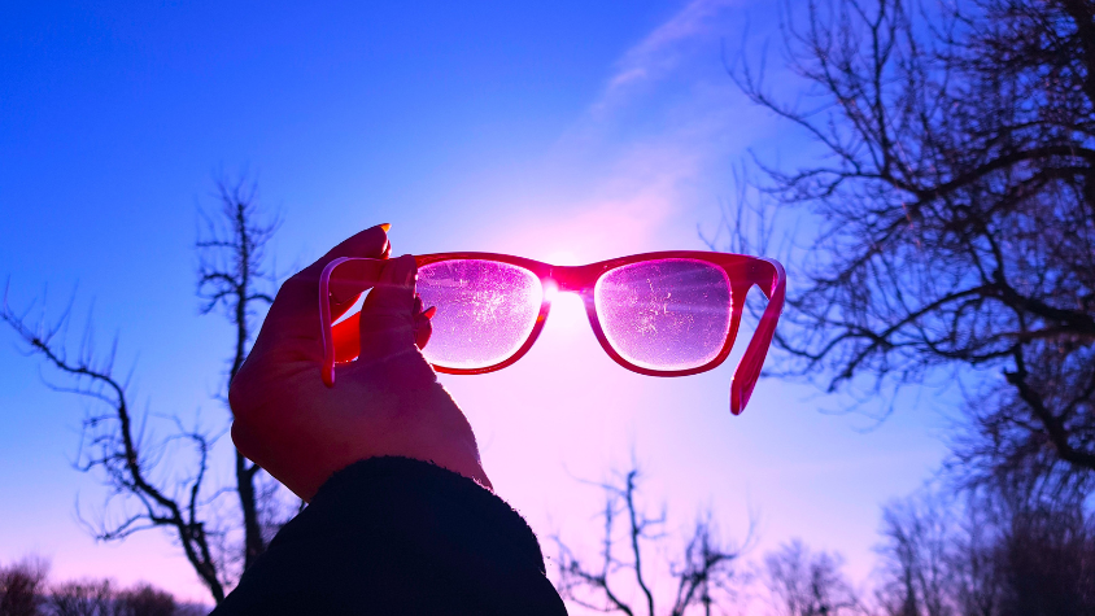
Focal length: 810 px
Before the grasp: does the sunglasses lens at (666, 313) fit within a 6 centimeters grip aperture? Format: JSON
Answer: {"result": true}
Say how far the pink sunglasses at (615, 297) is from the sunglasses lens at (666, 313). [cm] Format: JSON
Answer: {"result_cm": 1.9}
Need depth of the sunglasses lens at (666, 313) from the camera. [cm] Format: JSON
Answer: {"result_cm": 29.7}
